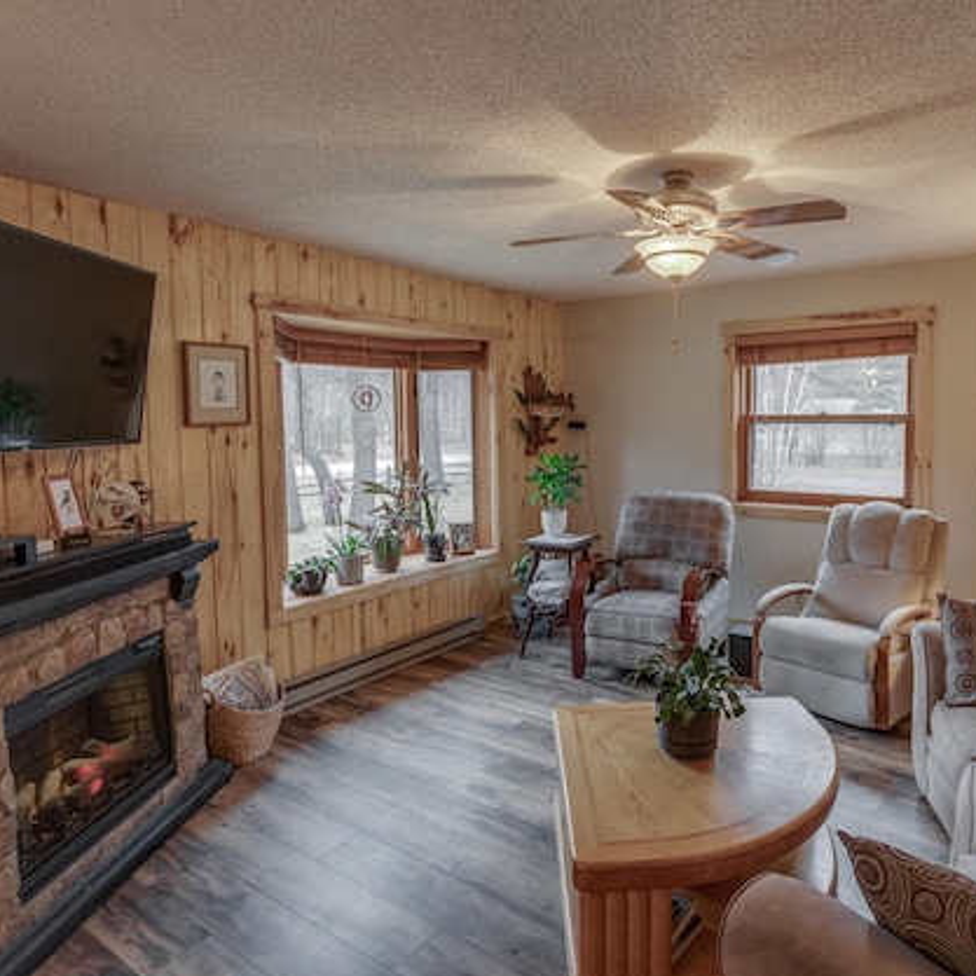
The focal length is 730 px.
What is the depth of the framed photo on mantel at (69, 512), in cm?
254.3
